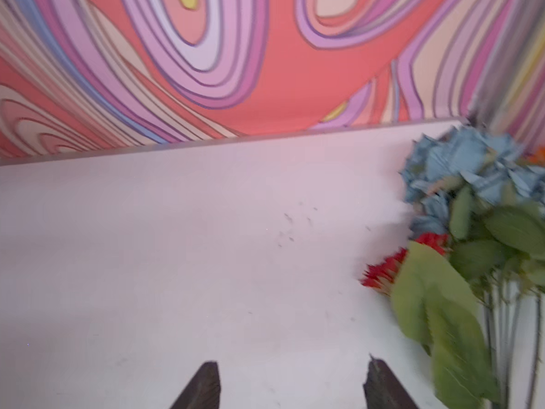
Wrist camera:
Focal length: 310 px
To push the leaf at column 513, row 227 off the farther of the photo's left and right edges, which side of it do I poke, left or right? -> right
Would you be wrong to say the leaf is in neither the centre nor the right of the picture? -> yes
